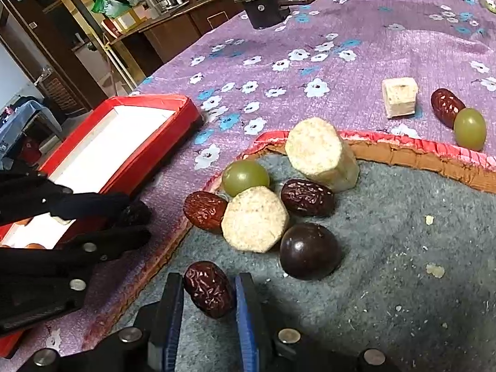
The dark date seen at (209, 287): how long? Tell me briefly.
Looks like 2.5 cm.
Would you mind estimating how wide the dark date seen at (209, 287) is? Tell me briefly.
About 1.7 cm across.
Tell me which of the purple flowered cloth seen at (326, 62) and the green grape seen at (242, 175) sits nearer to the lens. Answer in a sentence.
It's the green grape.
